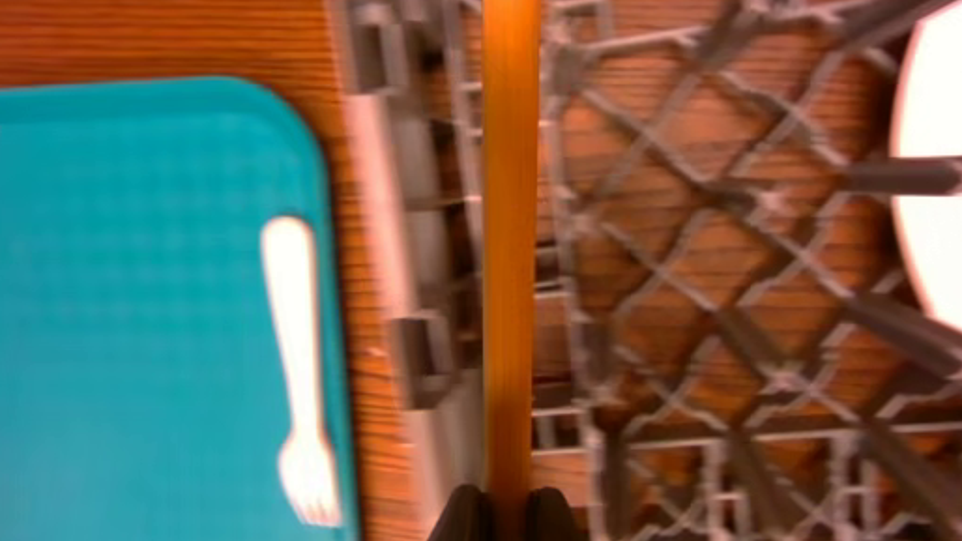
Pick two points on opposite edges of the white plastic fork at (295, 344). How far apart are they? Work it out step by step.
True span ≈ 15.6 cm
Opposite edges: (283, 217), (312, 522)
Apparent span = √((312 − 283)² + (522 − 217)²) = 306 px
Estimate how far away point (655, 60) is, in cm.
24.3
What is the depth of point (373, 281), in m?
0.29
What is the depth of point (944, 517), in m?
0.19
